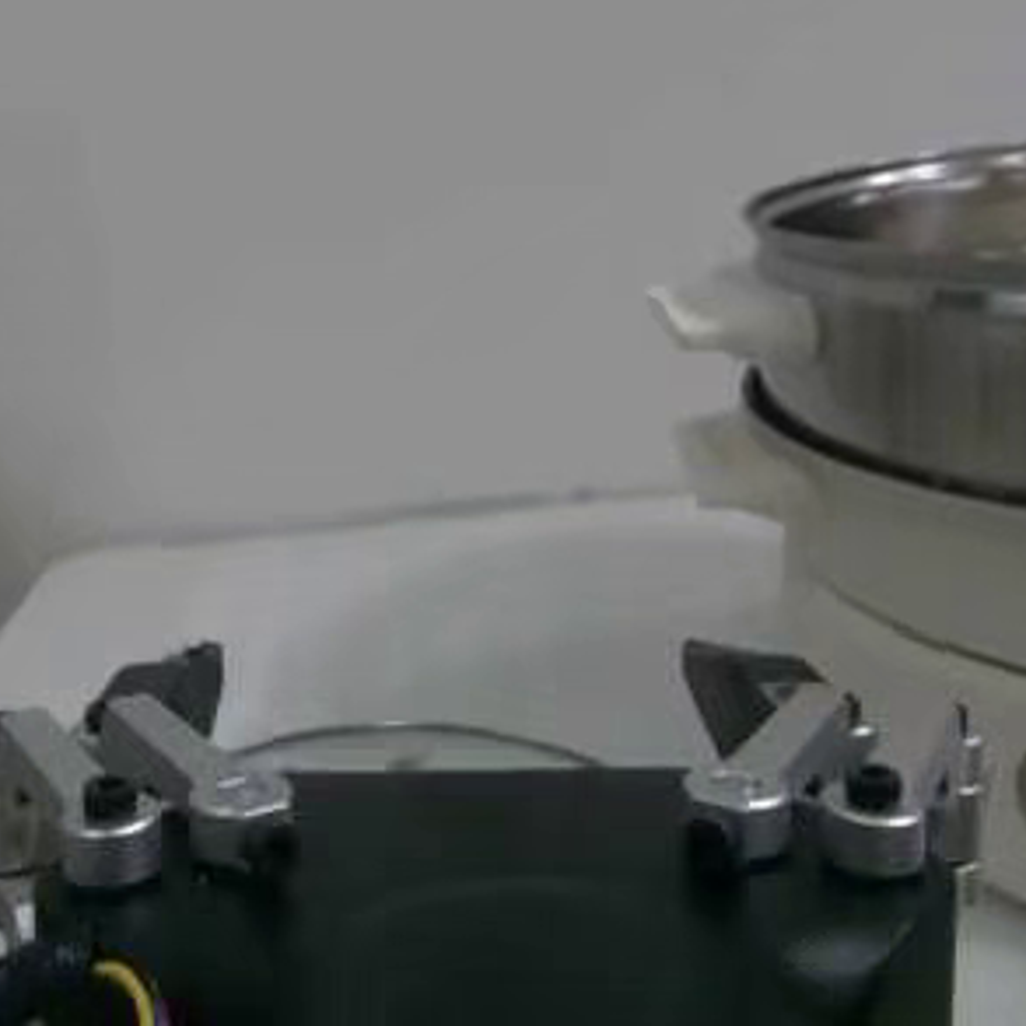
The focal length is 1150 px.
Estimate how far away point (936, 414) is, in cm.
34.0
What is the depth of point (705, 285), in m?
0.429
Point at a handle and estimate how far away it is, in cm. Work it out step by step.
Pixel: (723, 313)
Endpoints: (656, 315), (814, 315)
Span in the image = 814 - 656 = 158 px
Real span ≈ 5.4 cm
Depth = focal length × real span / span in the image = 1150 × 5.4 / 158 = 39.3 cm
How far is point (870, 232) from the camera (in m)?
0.511
